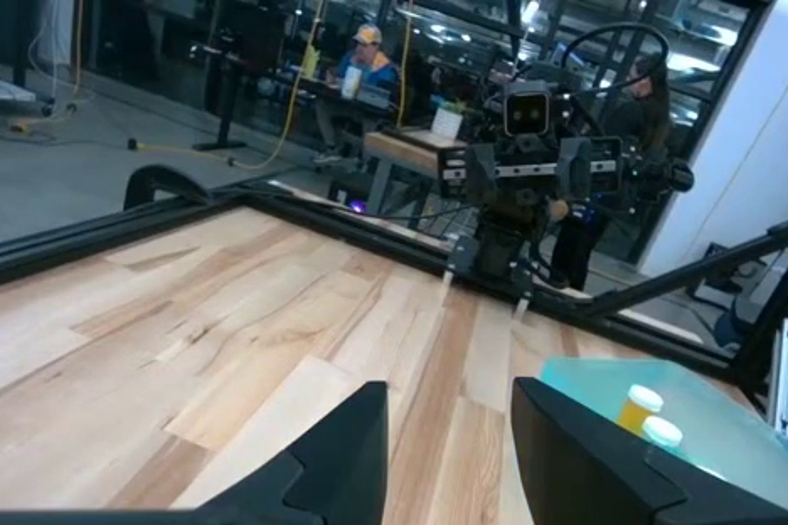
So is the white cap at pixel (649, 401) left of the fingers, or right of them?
Right
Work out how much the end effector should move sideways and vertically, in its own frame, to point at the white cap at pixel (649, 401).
192 mm right, 165 mm down
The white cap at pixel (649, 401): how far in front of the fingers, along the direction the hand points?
292 mm
